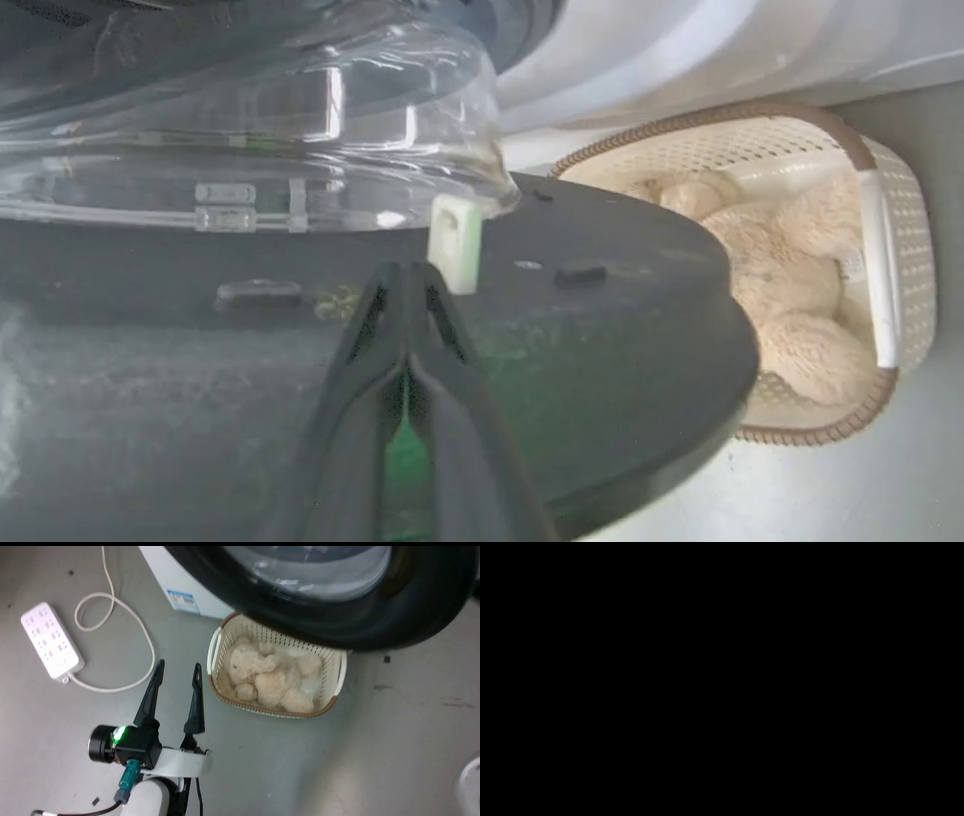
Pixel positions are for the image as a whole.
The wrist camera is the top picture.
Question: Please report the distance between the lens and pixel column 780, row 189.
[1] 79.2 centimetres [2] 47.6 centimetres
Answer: 2

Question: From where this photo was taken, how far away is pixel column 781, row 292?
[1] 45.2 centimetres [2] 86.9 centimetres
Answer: 1

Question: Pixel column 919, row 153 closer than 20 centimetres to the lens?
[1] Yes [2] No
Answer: 2

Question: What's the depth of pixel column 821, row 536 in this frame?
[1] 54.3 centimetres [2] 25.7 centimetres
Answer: 1

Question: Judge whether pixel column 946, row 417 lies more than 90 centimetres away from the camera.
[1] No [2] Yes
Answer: 1

